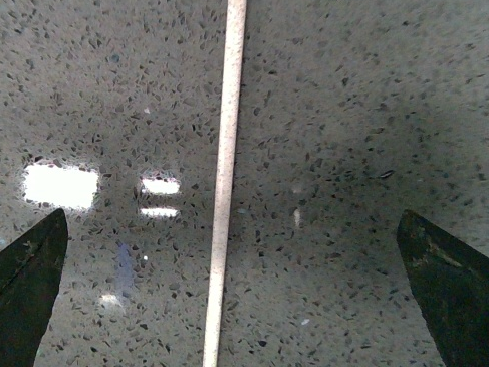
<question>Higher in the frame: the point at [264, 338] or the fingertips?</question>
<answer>In the frame, the fingertips appear higher than the point at [264, 338].</answer>
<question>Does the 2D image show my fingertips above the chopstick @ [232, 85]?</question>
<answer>No.</answer>
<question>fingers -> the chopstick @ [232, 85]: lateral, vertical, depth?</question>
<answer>0.6 cm to the right, 1.5 cm up and 5.0 cm forward, gripper frame.</answer>
